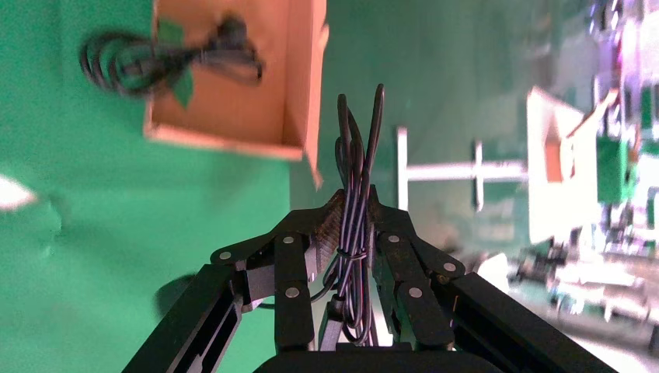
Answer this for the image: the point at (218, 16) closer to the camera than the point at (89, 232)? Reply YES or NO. NO
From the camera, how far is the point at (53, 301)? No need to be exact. 12 in
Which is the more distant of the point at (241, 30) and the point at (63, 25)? the point at (241, 30)
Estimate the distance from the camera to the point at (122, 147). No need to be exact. 14 in
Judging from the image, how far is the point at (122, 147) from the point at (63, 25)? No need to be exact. 5 in
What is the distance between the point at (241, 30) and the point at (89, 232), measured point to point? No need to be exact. 11 in
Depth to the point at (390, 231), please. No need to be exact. 5 in
